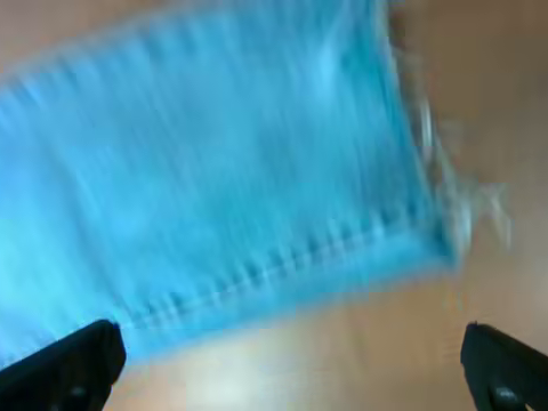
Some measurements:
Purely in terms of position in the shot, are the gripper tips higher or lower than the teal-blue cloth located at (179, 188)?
lower
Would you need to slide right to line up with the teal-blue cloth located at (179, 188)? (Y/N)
N
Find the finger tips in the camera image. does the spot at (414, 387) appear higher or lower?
lower
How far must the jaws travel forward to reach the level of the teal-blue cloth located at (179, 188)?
90 mm
